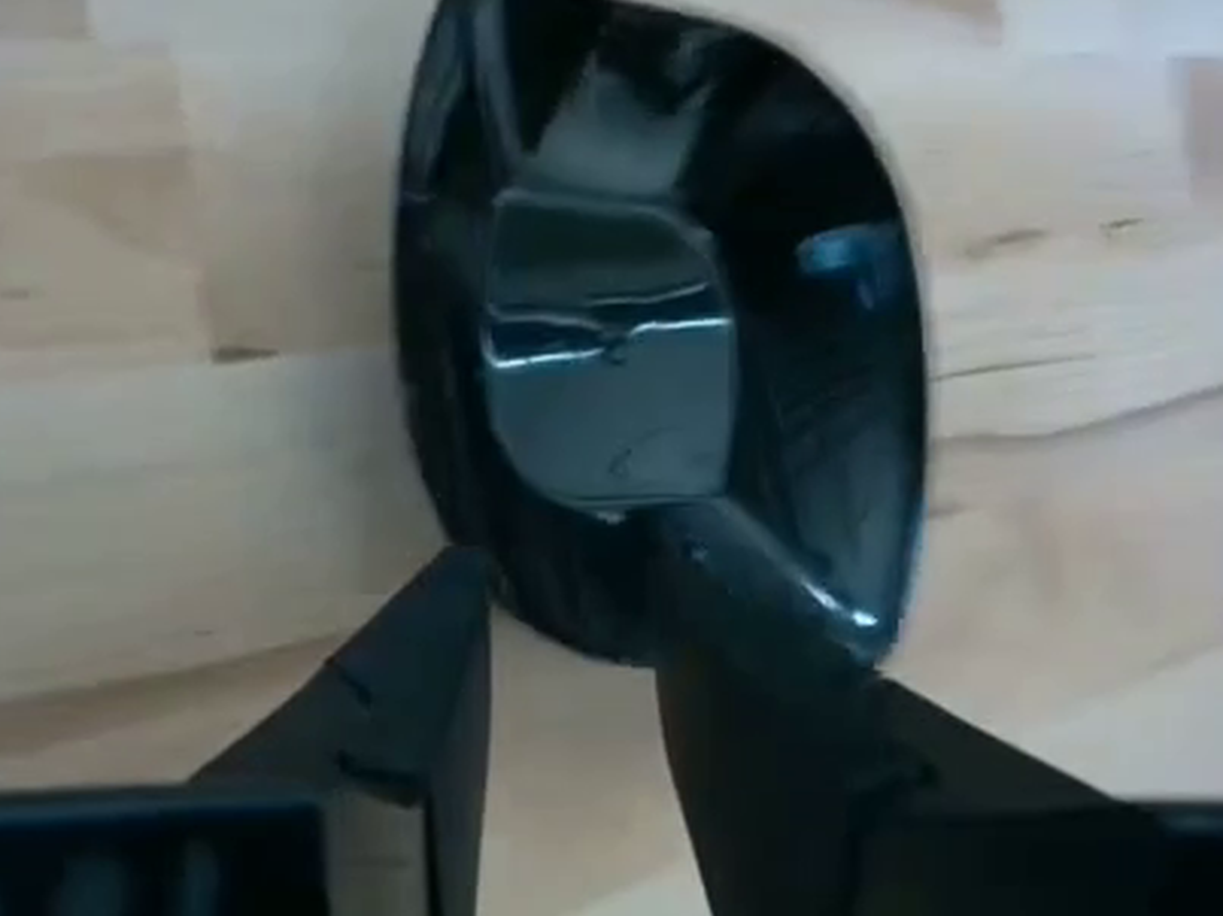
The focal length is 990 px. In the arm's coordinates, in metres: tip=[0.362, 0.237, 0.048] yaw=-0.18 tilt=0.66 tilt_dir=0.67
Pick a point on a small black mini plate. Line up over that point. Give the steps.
Small black mini plate: at (851, 383)
Going straight down, the gripper lands at: (526, 589)
Offset right in the picture ≈ 0.046 m
Offset up in the picture ≈ 0.027 m
Picture right, in the arm's axes = (cos(yaw), sin(yaw)) = (cos(-0.18), sin(-0.18)) = (0.984, -0.179)
Picture up, in the arm's axes = (-sin(yaw), cos(yaw)) = (0.179, 0.984)
Move = offset right × picture right + offset up × picture up = 0.046 × (0.984, -0.179) + 0.027 × (0.179, 0.984) = (0.050, 0.018) m
New position = tip + move = (0.362, 0.237) + (0.050, 0.018) = (0.412, 0.255) m
Distance to move = √(0.050² + 0.018²) = 0.053 m
Lined up to begin with (within 0.02 m)? 0.053 ≥ 0.02, so no
